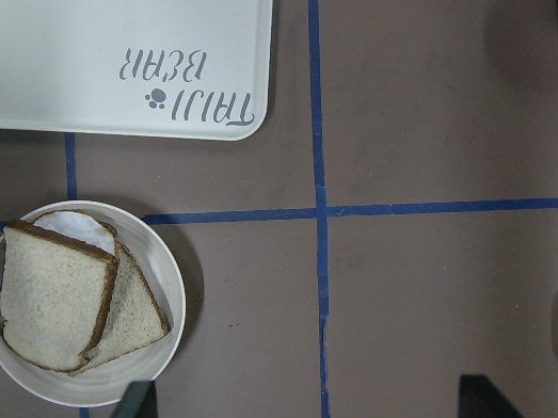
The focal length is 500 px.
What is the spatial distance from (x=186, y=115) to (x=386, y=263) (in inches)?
9.49

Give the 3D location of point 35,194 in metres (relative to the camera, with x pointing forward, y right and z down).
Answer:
(0.486, -0.241, -0.014)

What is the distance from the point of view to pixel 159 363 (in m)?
0.473

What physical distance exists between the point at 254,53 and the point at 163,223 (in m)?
0.186

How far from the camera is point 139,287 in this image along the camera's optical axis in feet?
1.545

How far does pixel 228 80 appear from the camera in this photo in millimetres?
474

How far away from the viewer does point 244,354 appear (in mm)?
490

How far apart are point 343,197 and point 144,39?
0.243 m

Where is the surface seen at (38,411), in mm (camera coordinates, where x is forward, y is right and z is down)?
(498, -244, 206)

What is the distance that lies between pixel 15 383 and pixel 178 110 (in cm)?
32.3

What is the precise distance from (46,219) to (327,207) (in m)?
0.266

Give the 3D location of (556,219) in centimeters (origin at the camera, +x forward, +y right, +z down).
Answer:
(48.1, 26.6, 1.0)

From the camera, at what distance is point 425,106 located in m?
0.476

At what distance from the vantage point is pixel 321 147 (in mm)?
479

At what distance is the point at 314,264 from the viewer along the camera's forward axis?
485 millimetres

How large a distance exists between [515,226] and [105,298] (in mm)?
392

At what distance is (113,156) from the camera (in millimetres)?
482

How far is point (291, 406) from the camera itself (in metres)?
0.492
